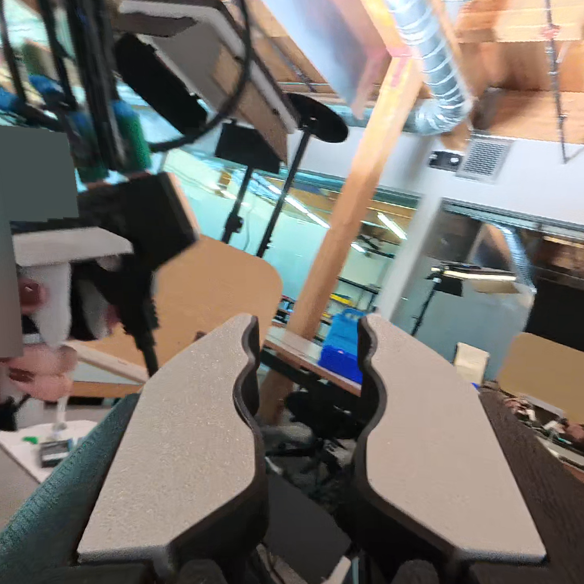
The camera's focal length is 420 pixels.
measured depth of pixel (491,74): 3.89 m
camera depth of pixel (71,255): 0.22 m
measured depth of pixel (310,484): 2.15 m
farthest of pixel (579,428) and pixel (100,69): pixel (579,428)
